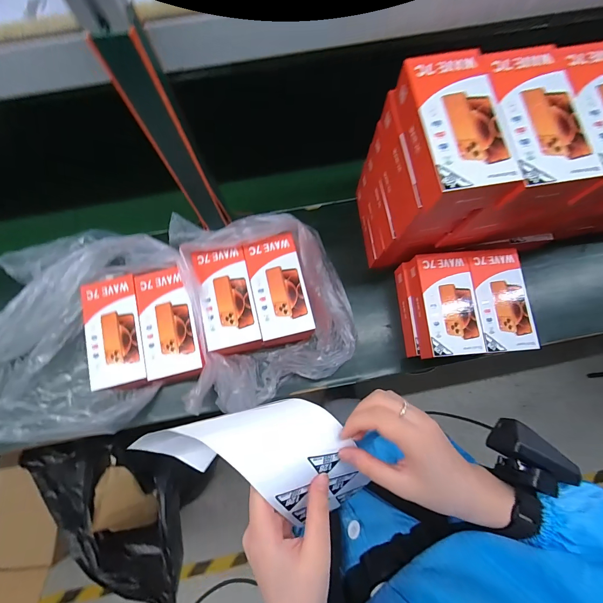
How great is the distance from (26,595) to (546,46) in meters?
1.662

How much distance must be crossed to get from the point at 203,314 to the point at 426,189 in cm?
38.5

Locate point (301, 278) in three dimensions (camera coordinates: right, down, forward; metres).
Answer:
(0.000, -0.041, 0.558)

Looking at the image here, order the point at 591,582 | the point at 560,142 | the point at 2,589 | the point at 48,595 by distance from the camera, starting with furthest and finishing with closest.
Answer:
1. the point at 48,595
2. the point at 2,589
3. the point at 560,142
4. the point at 591,582

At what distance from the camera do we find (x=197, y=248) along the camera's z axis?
52.8 centimetres

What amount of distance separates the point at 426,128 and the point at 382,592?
1.585 feet

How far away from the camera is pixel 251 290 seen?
0.552 meters

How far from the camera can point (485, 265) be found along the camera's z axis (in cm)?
57.3

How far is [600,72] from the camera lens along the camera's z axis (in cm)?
38.6

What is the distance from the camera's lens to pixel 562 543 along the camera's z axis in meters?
0.257

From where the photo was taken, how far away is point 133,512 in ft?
2.659

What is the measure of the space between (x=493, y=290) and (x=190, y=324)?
0.531 m

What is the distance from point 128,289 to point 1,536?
973mm

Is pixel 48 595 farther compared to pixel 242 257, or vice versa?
pixel 48 595

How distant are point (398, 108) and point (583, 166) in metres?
0.226

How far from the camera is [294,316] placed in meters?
0.544

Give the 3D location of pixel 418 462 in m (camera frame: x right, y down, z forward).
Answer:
(0.093, 0.128, 0.253)

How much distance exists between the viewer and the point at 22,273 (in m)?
0.561

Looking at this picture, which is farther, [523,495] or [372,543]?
[372,543]

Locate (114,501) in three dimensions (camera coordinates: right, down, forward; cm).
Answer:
(-46.1, 49.4, 78.6)

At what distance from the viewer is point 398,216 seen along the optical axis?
493 millimetres

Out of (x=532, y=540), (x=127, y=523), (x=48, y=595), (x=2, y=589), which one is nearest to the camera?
(x=532, y=540)

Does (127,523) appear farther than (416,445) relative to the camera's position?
Yes
